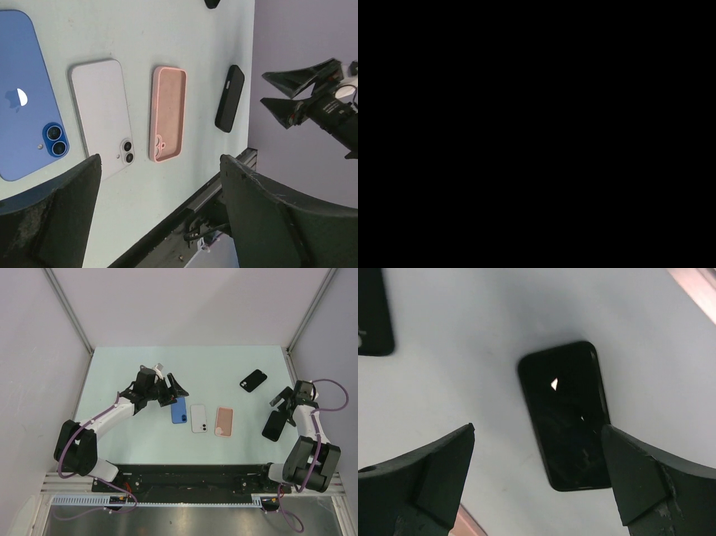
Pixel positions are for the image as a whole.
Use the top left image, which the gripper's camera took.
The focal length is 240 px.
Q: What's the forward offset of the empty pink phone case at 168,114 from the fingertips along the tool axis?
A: 19.2 cm
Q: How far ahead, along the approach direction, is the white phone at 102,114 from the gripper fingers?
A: 12.1 cm
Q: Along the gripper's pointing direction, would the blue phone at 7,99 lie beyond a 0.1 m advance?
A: No
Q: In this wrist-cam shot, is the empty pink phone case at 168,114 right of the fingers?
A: Yes
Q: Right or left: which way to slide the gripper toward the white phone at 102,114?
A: Left
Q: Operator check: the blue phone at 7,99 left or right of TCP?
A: Left
